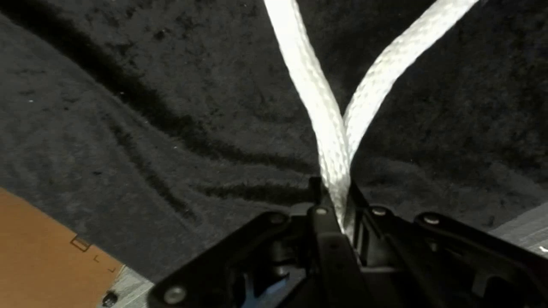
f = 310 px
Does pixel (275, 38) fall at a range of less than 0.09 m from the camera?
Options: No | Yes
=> No
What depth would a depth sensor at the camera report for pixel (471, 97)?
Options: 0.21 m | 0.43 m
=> 0.21 m
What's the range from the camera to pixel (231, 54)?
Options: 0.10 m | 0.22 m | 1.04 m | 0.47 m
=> 0.22 m
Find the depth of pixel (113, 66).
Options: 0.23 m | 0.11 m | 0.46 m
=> 0.23 m
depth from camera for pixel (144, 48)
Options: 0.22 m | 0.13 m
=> 0.22 m
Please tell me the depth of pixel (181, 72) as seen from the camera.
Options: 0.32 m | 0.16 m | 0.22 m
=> 0.22 m
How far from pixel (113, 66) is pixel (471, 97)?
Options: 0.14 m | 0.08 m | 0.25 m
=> 0.25 m
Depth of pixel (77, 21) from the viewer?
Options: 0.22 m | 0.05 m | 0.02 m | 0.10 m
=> 0.22 m
